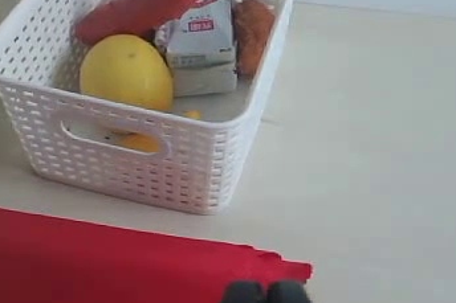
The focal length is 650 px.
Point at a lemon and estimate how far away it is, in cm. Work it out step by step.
Location: (123, 70)
Endpoints: (84, 60), (171, 78)
Apparent span = √((171 − 84)² + (78 − 60)²) = 89 px
Physical span ≈ 5.3 cm
Depth = focal length × physical span ÷ apparent span = 650 × 5.3 ÷ 89 = 38.7 cm
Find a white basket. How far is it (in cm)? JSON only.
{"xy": [32, 57], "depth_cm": 38.6}
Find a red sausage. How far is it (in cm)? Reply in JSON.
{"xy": [145, 8], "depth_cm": 40.9}
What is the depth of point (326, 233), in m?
0.385
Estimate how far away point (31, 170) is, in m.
0.402
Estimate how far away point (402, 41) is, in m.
0.515
